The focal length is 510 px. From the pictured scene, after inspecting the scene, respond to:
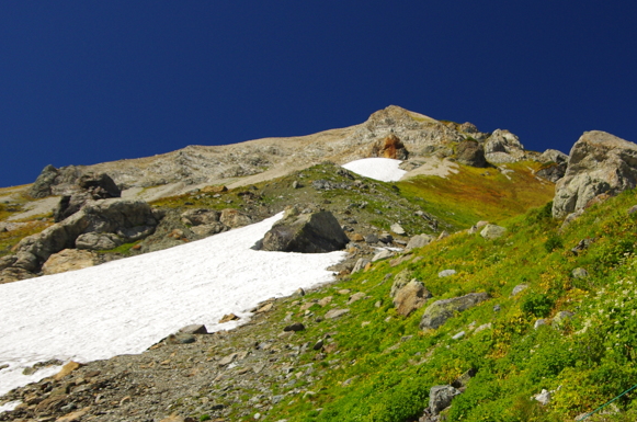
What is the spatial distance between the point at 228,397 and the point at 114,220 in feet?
122

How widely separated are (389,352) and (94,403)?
1122cm

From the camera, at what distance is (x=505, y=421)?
29.1 feet

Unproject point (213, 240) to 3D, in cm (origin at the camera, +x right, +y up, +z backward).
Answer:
(-840, -266, -4457)

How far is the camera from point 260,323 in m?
26.2

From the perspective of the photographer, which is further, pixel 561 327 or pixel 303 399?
pixel 303 399

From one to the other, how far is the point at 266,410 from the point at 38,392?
10.9 meters

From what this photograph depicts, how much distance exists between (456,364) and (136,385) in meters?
13.4

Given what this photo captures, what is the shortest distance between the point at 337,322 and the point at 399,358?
23.5 feet

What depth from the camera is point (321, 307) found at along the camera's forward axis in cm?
2545

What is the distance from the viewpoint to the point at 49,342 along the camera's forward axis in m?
28.1

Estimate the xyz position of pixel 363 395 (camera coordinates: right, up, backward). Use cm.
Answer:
(135, -541, -1451)

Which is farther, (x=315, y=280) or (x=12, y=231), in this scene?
(x=12, y=231)

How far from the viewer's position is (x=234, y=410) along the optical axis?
687 inches

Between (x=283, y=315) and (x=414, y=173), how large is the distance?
185 feet

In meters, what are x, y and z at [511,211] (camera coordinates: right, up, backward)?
(25.27, -0.03, -63.48)

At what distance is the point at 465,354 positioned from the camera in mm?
13295

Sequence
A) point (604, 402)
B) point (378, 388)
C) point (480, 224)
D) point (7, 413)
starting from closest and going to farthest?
1. point (604, 402)
2. point (378, 388)
3. point (7, 413)
4. point (480, 224)

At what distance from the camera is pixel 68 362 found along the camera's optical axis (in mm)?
24907

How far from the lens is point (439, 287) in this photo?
2031 cm

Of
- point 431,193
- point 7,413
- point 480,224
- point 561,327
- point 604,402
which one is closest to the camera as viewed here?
point 604,402

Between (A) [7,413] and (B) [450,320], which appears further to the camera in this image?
(A) [7,413]

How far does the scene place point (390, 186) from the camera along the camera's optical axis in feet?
200
